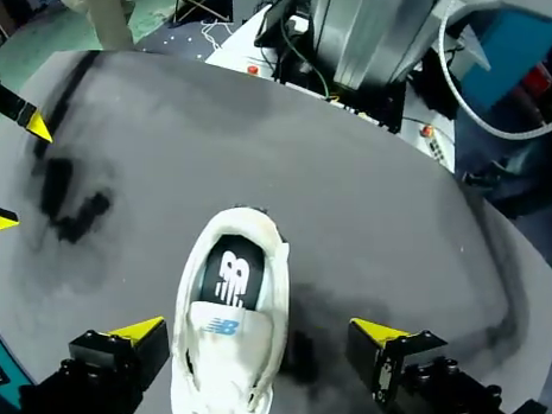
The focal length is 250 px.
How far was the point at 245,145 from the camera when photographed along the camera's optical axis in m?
0.327

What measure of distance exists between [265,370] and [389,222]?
24.1 cm

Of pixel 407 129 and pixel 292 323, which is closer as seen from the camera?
pixel 292 323

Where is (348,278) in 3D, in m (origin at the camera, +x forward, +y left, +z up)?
(0.284, -0.087, -0.084)

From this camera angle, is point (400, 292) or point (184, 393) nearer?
point (184, 393)

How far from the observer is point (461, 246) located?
31.4 cm

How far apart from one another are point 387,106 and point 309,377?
761mm

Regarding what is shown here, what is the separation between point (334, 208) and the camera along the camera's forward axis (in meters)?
0.310

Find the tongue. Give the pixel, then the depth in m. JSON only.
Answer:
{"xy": [220, 330], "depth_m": 0.175}

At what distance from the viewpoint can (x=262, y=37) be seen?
0.679 m

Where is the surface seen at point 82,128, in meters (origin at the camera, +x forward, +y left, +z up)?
(0.318, 0.324, 0.144)

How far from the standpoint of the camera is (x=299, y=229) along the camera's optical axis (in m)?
0.297

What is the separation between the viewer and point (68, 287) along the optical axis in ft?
0.791

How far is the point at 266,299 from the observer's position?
0.642 ft

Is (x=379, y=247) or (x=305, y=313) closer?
(x=305, y=313)

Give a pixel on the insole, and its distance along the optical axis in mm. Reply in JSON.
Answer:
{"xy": [229, 275], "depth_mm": 197}

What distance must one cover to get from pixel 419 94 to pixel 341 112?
1.976 ft

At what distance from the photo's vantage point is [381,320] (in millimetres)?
270

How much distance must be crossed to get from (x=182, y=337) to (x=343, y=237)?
214mm
